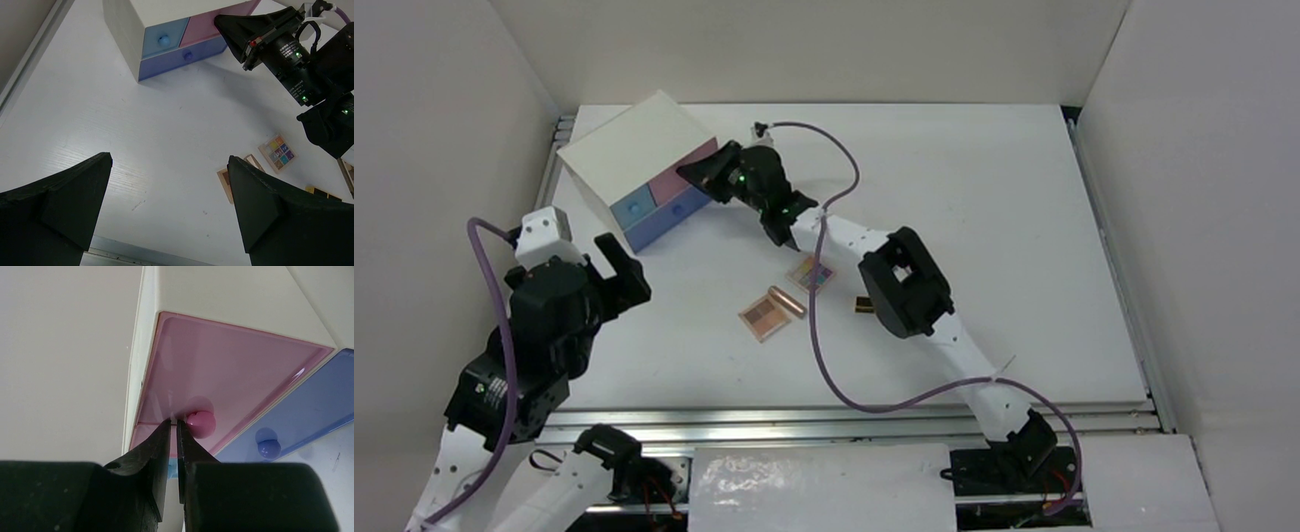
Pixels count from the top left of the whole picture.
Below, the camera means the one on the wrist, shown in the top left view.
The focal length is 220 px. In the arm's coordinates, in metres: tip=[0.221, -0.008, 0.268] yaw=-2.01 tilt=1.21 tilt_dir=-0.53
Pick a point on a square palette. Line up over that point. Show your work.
Square palette: pixel (277, 153)
Going straight down, the gripper lands at: (138, 187)
Offset right in the picture ≈ 0.298 m
Offset up in the picture ≈ 0.081 m
Picture right, in the arm's axes = (cos(yaw), sin(yaw)) = (cos(-2.01), sin(-2.01)) = (-0.425, -0.905)
Picture up, in the arm's axes = (-sin(yaw), cos(yaw)) = (0.905, -0.425)
Move = offset right * picture right + offset up * picture up = 0.298 * (-0.425, -0.905) + 0.081 * (0.905, -0.425) = (-0.053, -0.304) m
New position = tip + move = (0.221, -0.008) + (-0.053, -0.304) = (0.168, -0.312) m
Length of the move = sqrt((-0.053)^2 + (-0.304)^2) = 0.309 m
Lined up before the move (within 0.02 m)? 0.309 >= 0.02, so no
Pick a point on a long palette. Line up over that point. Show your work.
Long palette: pixel (223, 182)
Going straight down, the gripper lands at: (138, 187)
Offset right in the picture ≈ 0.163 m
Offset up in the picture ≈ 0.015 m
Picture right, in the arm's axes = (cos(yaw), sin(yaw)) = (cos(-2.01), sin(-2.01)) = (-0.425, -0.905)
Picture up, in the arm's axes = (-sin(yaw), cos(yaw)) = (0.905, -0.425)
Move = offset right * picture right + offset up * picture up = 0.163 * (-0.425, -0.905) + 0.015 * (0.905, -0.425) = (-0.056, -0.154) m
New position = tip + move = (0.221, -0.008) + (-0.056, -0.154) = (0.165, -0.162) m
Length of the move = sqrt((-0.056)^2 + (-0.154)^2) = 0.164 m
Lined up before the move (within 0.02 m)? 0.164 >= 0.02, so no
